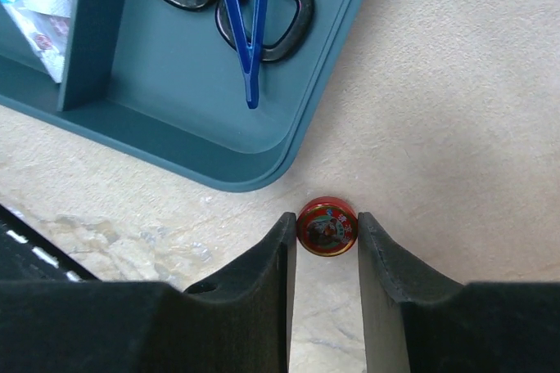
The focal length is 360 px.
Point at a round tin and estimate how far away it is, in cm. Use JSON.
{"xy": [326, 225], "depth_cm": 14.5}
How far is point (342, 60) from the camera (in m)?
0.14
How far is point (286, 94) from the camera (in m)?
0.14
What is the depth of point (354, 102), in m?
0.14
